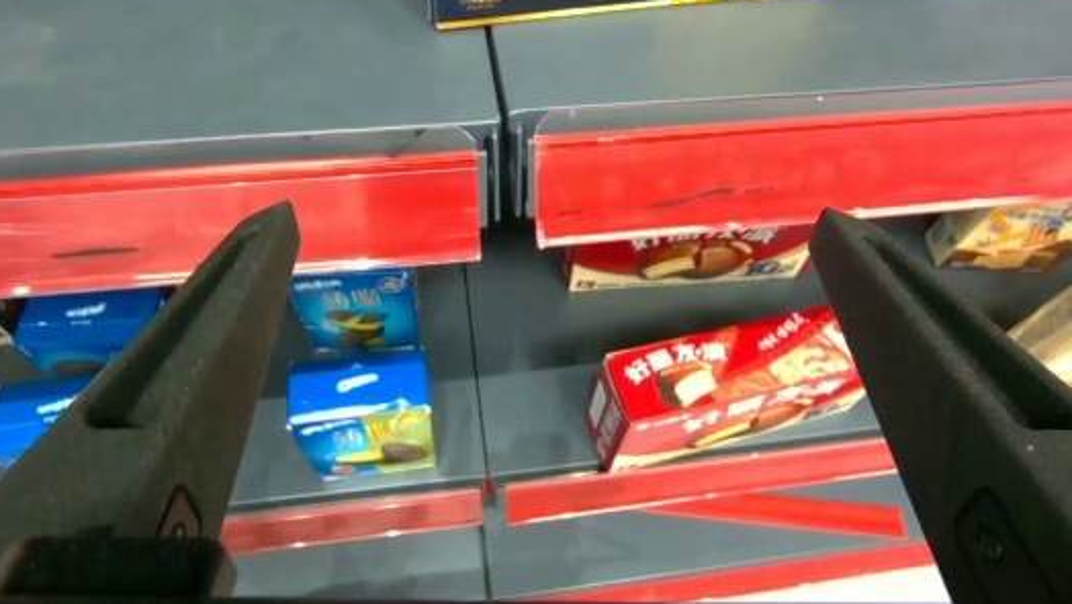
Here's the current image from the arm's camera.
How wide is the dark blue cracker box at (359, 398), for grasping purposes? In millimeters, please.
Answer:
Side to side, the width of the dark blue cracker box at (359, 398) is about 94 mm.
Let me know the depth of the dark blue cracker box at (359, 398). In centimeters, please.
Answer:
From the viewpoint of this photo, the dark blue cracker box at (359, 398) is 45.1 cm away.
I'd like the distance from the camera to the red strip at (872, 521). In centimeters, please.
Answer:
Measured from the camera, the red strip at (872, 521) is 59.7 cm away.
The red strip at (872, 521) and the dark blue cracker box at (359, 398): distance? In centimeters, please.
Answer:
Measured in 3D, the distance from the red strip at (872, 521) to the dark blue cracker box at (359, 398) is 47.0 cm.
